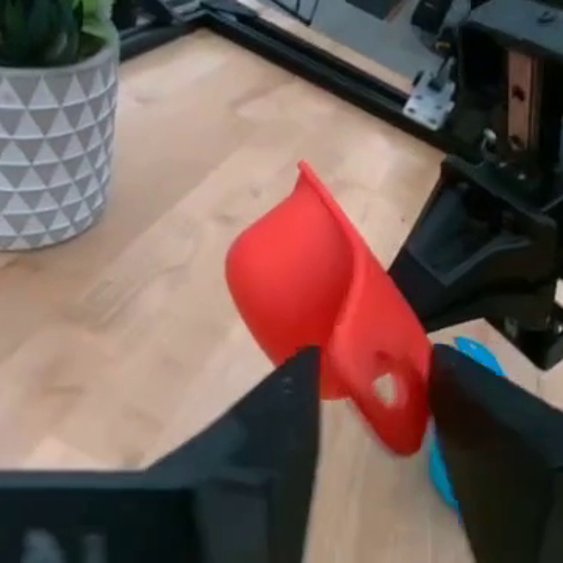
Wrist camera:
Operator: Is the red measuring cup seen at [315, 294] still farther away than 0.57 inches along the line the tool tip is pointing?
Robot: Yes
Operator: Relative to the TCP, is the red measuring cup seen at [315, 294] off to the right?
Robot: No
